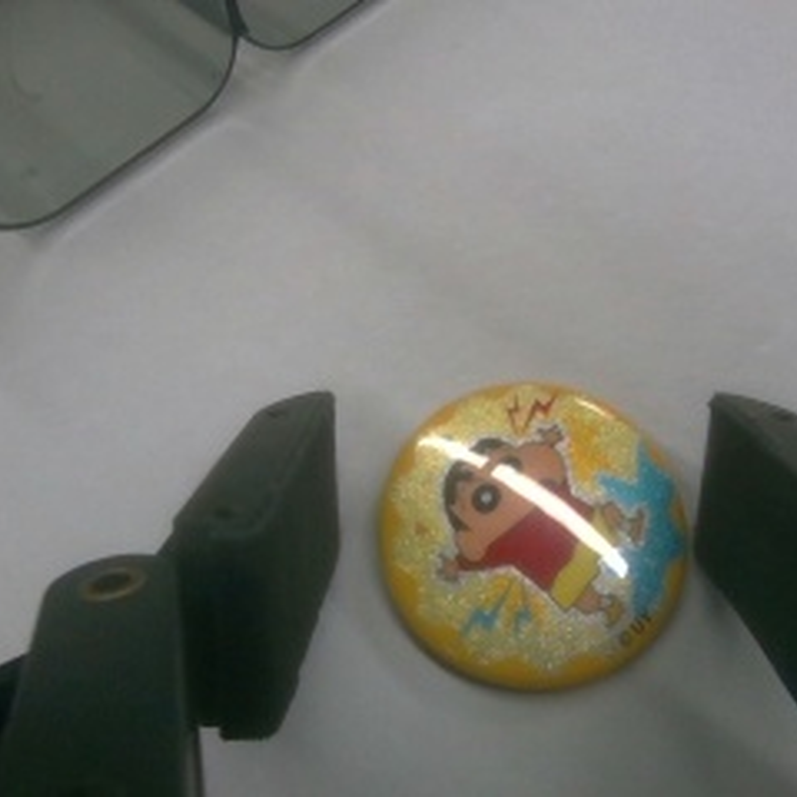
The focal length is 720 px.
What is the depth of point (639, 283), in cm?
12.9
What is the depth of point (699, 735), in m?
0.099
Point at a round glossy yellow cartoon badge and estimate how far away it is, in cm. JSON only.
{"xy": [532, 523], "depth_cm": 10.4}
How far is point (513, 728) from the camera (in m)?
0.099
